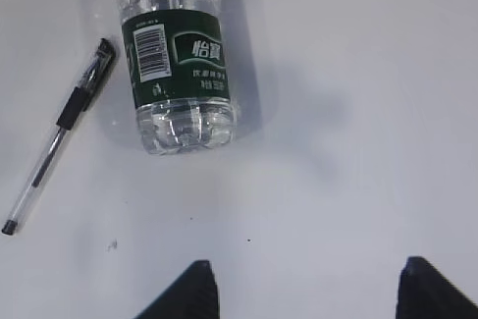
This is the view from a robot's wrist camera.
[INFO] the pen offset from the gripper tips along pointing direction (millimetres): 241
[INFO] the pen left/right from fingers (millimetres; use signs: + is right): -141
